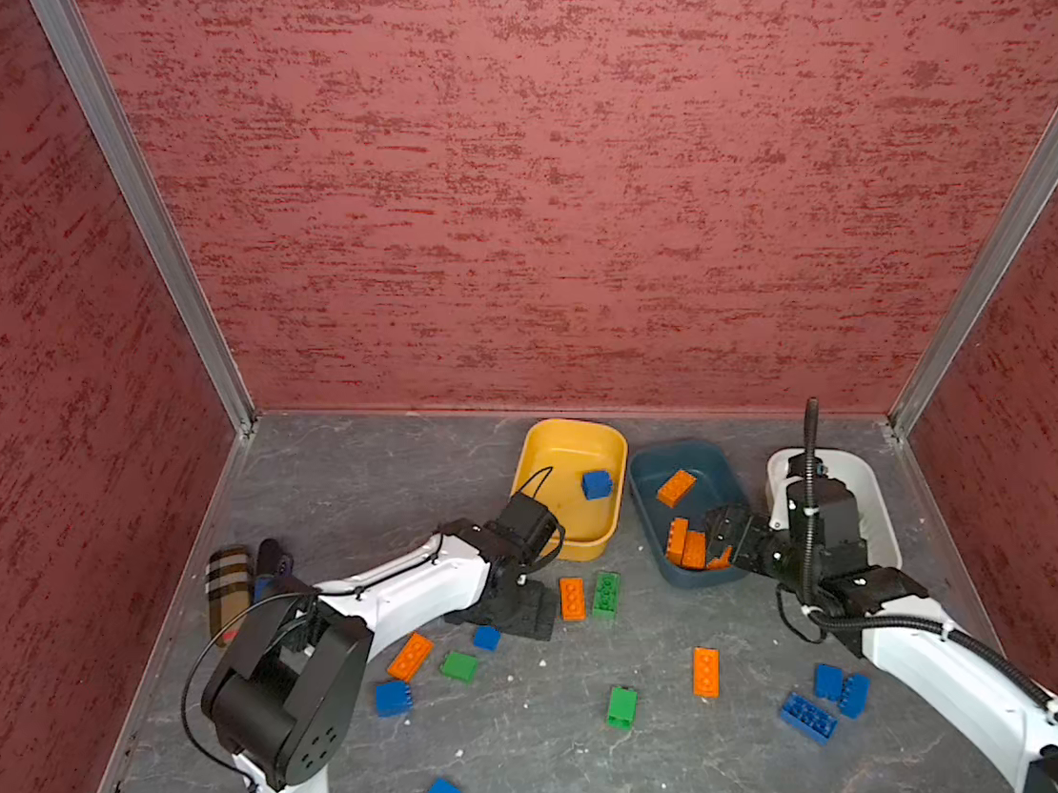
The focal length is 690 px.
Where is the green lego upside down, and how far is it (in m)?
(608, 584), 1.003 m
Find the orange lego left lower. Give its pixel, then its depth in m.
(412, 657), 0.939 m
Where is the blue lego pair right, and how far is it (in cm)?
(850, 692), 89.7 cm
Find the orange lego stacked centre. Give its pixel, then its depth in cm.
(679, 526), 104.8 cm
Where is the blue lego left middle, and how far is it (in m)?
(393, 698), 0.889 m
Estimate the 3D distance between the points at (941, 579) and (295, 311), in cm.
109.1
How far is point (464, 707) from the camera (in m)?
0.903
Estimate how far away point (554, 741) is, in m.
0.876
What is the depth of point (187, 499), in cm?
109.4
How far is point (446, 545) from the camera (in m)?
0.652
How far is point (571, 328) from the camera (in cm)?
112.1
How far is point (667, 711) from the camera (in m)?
0.903
